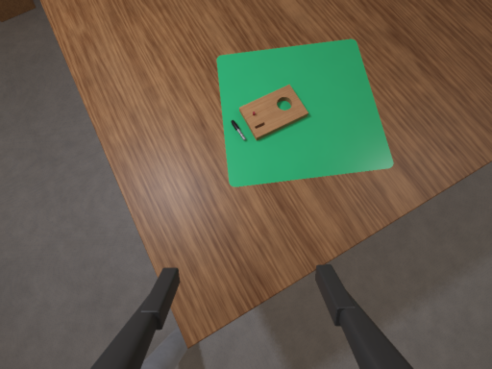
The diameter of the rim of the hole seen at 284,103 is 33 mm.
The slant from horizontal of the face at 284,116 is 1 deg.
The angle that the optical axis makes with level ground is 75 deg.
